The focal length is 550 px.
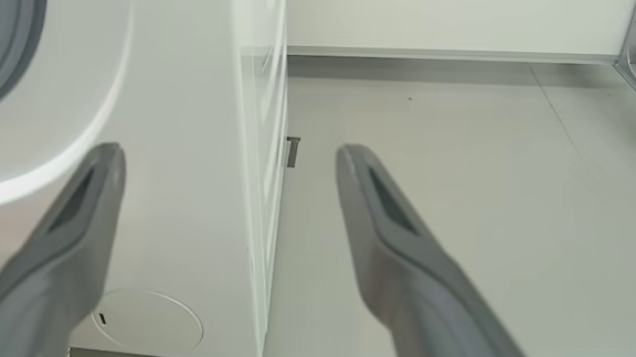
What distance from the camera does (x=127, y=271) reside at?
435 millimetres

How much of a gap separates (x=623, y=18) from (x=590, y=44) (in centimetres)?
5.7

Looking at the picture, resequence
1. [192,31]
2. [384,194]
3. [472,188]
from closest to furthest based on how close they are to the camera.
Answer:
1. [384,194]
2. [192,31]
3. [472,188]

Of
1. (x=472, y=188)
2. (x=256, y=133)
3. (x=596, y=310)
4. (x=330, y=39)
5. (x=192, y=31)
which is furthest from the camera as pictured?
(x=330, y=39)

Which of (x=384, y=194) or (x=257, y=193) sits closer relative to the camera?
(x=384, y=194)

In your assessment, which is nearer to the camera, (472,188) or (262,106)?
(262,106)

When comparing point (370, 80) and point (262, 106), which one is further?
point (370, 80)

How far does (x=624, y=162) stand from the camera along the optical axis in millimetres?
844

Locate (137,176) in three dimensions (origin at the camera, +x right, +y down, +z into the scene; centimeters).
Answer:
(-12.4, 0.0, 36.7)

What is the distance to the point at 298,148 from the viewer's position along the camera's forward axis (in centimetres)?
81.8

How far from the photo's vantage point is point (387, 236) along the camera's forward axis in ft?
0.283

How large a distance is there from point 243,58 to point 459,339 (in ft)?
0.878

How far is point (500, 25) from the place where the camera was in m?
0.894

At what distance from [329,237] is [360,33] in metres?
0.382

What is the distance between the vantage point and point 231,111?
0.332 metres

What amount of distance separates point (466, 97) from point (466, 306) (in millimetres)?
917

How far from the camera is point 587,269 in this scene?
689 mm

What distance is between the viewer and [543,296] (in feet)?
2.144

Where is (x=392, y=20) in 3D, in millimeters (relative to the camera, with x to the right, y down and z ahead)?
(118, -254, 889)

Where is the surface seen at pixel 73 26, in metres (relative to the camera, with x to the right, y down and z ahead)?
(-0.149, -0.092, 0.308)

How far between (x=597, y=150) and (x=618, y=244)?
18.7 centimetres

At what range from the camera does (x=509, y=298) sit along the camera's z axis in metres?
0.650

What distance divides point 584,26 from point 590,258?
0.384 metres
